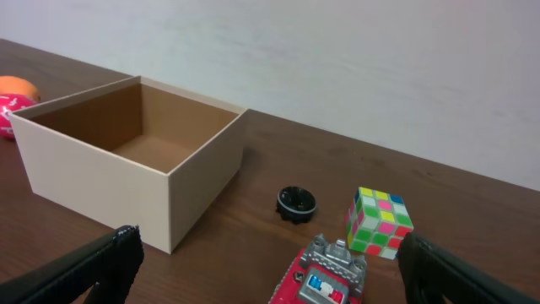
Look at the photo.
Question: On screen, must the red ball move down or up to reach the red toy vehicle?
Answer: down

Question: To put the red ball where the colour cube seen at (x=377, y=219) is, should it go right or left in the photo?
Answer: right

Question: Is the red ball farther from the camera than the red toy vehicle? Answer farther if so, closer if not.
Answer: farther

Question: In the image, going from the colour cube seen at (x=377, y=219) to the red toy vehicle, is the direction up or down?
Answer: down

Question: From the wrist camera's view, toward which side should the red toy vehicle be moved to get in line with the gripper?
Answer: left

